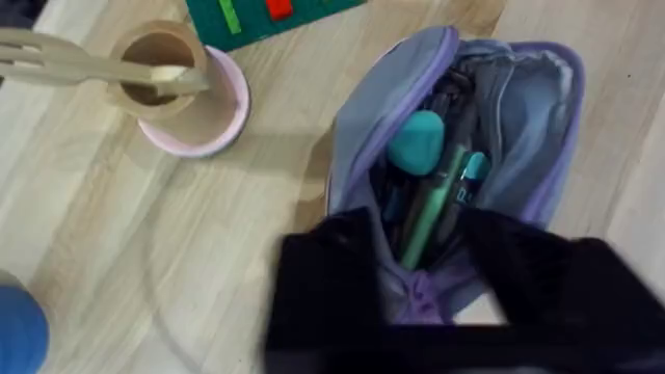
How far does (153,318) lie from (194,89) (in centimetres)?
16.7

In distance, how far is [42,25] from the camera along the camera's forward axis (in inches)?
11.18

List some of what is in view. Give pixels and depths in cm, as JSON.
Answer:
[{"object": "wooden cup", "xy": [157, 68], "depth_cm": 21.9}, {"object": "green pen", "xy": [434, 208], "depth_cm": 23.7}, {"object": "bag", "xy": [519, 114], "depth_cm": 21.2}, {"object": "pink dish", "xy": [213, 118], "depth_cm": 24.2}]

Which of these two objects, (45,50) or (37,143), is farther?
(37,143)

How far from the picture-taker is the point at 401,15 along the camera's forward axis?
28.8 centimetres

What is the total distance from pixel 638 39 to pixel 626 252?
16.3cm

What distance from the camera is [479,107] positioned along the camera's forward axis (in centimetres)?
24.0

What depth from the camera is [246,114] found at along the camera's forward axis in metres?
0.269

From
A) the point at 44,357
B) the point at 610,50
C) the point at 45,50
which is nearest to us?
the point at 45,50

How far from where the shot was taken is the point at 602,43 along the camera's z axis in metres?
0.289

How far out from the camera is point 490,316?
274 mm

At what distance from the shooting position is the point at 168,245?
27.4 centimetres

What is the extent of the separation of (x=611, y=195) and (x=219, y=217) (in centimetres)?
29.0

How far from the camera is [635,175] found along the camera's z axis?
0.282 meters

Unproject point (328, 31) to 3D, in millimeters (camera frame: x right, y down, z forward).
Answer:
(-1, -120, 286)

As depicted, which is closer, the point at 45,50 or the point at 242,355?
the point at 45,50

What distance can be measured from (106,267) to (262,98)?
0.167 metres

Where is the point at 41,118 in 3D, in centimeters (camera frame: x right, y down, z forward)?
(-21.3, -5.3, 27.9)
